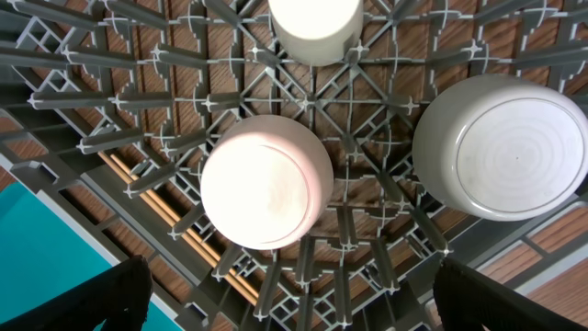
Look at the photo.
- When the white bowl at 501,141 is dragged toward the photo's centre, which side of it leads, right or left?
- Left.
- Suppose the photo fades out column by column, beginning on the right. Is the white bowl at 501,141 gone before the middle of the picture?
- Yes.
